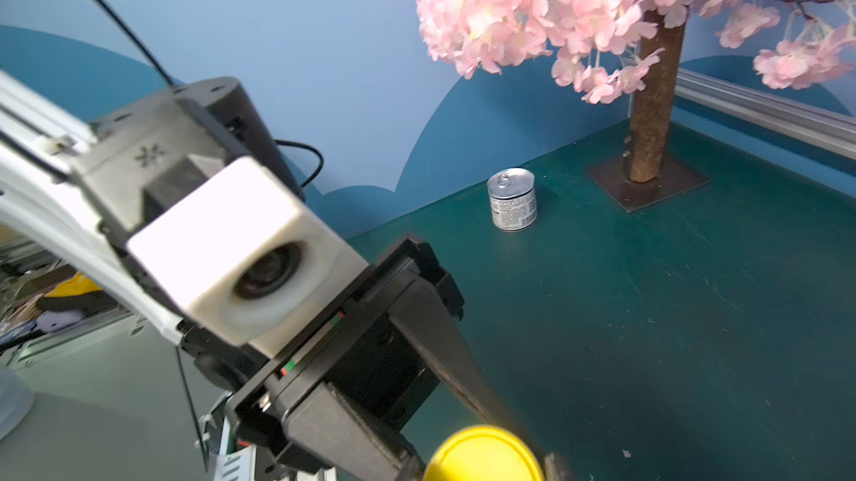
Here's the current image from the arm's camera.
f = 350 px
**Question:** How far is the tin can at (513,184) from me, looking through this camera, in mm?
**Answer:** approx. 549 millimeters

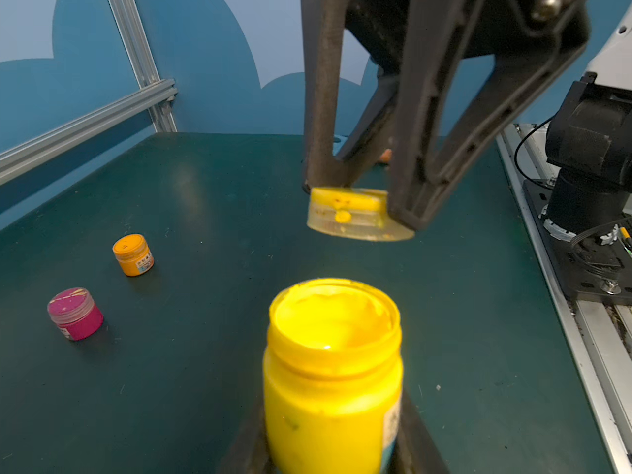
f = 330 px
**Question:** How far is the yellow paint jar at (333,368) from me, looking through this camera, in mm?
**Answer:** approx. 60 millimeters

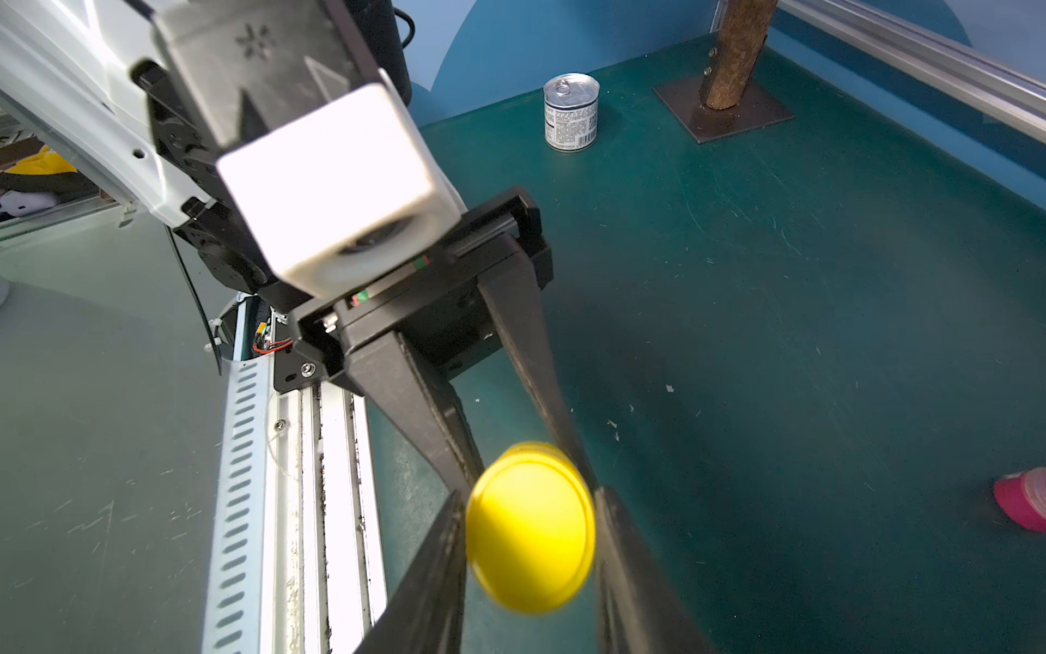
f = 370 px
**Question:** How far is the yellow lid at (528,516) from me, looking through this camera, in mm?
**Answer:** approx. 87 millimeters

